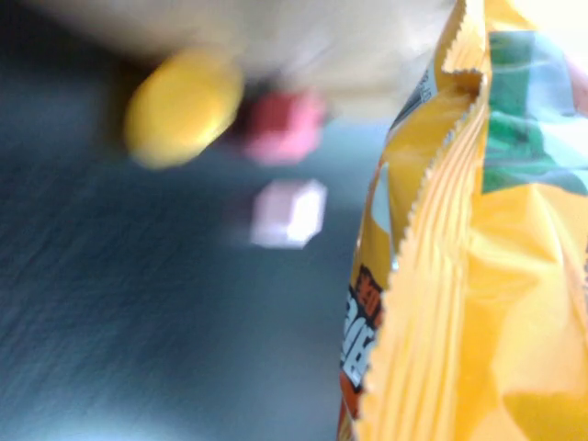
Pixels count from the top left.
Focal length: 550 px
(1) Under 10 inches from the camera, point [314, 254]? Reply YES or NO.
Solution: NO
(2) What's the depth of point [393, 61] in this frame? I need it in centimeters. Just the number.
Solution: 40.5
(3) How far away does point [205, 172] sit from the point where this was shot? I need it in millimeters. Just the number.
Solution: 385
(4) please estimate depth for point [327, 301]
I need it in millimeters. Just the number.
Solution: 601
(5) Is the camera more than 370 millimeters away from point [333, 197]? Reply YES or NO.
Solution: YES
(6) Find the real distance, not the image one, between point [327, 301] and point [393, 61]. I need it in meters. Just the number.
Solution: 0.283
